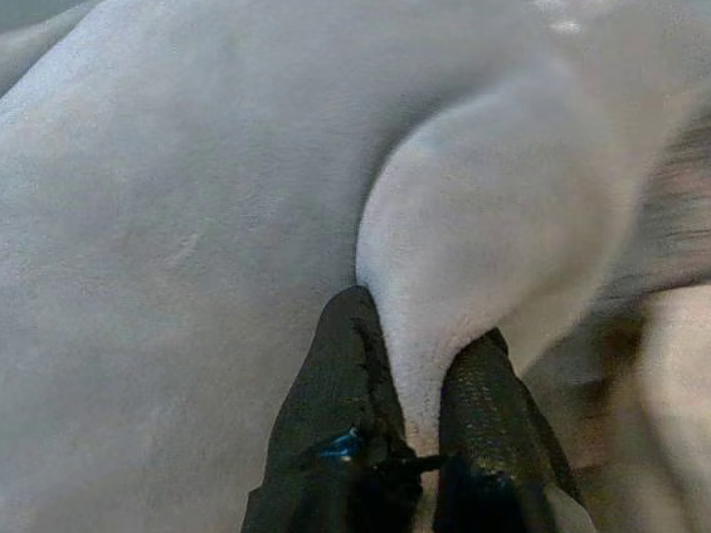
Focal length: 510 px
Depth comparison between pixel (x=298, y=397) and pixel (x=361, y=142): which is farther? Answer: Pixel (x=361, y=142) is further away.
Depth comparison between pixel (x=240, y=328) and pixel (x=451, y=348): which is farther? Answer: Pixel (x=240, y=328) is further away.
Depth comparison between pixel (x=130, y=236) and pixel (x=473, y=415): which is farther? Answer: Pixel (x=130, y=236) is further away.
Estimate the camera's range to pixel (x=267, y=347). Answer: Around 0.096 m.
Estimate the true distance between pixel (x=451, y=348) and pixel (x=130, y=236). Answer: About 0.071 m apart.
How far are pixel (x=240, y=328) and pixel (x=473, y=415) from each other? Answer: ~0.050 m
